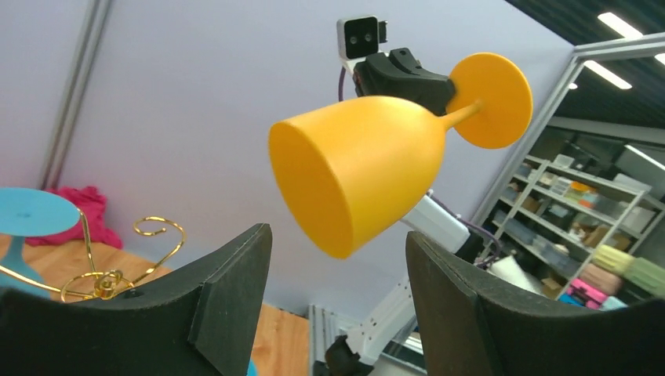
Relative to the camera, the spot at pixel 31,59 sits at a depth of 69.4 cm.
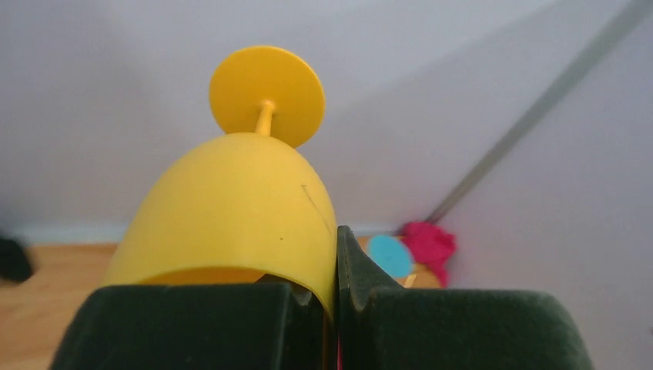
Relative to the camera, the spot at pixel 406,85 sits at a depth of 65.5 cm.
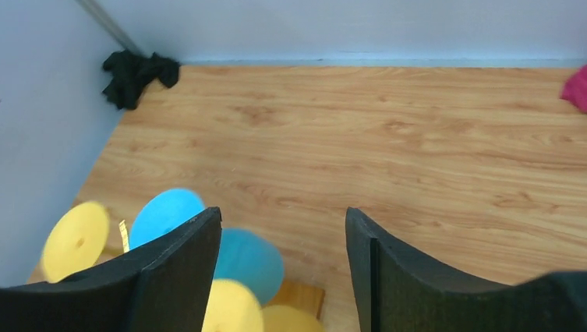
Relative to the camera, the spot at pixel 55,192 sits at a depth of 85.5 cm.
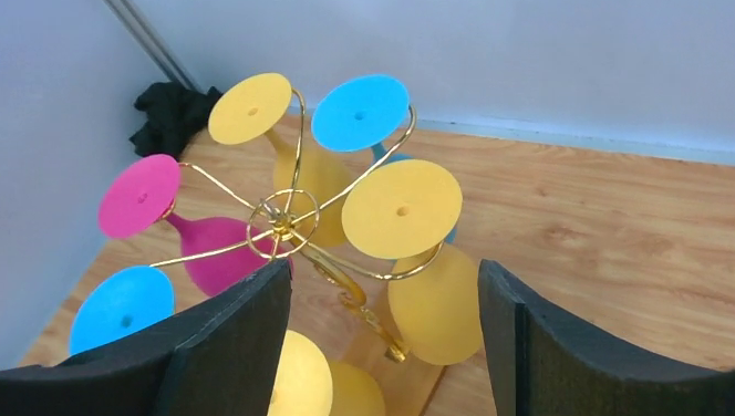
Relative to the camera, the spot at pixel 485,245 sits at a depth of 63.8 cm.
